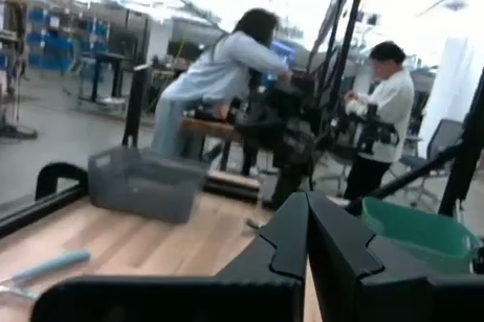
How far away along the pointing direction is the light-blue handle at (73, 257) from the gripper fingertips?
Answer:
About 25.8 centimeters, forward only.
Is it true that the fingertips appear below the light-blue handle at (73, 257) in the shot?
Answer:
No.
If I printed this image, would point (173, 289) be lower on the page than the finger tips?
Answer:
Yes.
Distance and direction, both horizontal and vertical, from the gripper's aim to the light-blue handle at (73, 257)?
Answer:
About 27.1 centimeters to the left and 22.1 centimeters down.
